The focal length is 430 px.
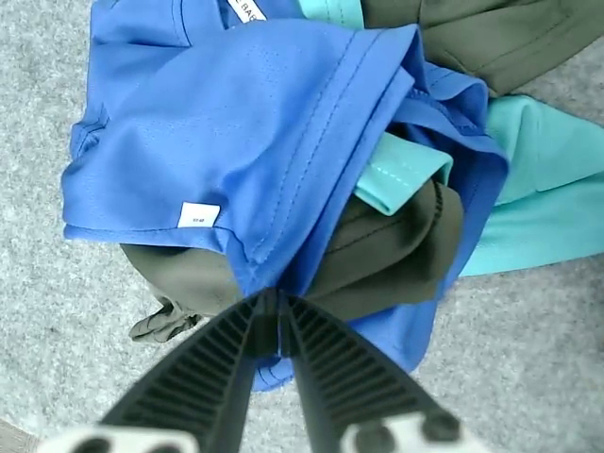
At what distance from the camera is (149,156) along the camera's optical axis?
0.480 ft

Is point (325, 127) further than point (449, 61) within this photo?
No

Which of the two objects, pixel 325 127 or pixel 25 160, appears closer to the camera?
pixel 325 127

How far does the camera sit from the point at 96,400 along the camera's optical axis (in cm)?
25.6

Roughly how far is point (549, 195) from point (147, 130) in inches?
7.49

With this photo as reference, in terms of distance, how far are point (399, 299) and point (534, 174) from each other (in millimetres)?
114

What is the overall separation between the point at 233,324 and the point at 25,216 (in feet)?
0.623

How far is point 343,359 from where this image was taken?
0.312ft

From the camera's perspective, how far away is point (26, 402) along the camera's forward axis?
0.845 feet

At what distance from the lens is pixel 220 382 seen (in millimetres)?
90

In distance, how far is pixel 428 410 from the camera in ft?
0.262

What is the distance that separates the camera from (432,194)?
131mm

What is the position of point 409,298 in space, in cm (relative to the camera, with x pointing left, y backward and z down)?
(-3.9, -14.6, 2.6)

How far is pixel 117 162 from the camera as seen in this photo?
0.148m

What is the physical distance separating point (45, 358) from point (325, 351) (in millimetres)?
220

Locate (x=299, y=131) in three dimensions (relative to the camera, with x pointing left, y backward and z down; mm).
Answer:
(-2, -132, -28)

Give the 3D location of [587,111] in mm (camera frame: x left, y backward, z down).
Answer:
(-145, -212, -55)

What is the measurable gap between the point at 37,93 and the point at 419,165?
21.9 centimetres

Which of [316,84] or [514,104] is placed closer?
[316,84]

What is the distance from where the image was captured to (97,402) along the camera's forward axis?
256 mm

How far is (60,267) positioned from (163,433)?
7.68 inches
